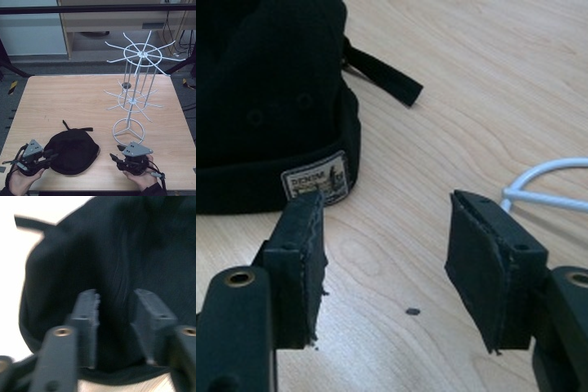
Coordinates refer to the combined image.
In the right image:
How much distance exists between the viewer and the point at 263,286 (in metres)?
0.064

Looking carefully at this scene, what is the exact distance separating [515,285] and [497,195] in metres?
0.138

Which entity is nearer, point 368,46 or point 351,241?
point 351,241

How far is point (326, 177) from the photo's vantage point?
181 mm

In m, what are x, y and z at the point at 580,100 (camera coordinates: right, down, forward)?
(0.139, -0.071, 0.278)

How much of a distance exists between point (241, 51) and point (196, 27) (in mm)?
88

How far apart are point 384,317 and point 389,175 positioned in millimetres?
85

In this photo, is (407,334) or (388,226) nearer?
(407,334)

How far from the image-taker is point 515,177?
0.219m

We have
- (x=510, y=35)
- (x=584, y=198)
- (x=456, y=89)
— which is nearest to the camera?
(x=584, y=198)

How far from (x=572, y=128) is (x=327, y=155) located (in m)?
0.176

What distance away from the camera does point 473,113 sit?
255mm

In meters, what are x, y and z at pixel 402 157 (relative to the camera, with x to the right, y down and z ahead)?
(0.006, -0.024, 0.220)

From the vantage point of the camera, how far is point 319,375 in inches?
5.41

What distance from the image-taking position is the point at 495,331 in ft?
0.262

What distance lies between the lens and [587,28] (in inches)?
14.12

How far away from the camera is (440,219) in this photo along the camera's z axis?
19.2 cm
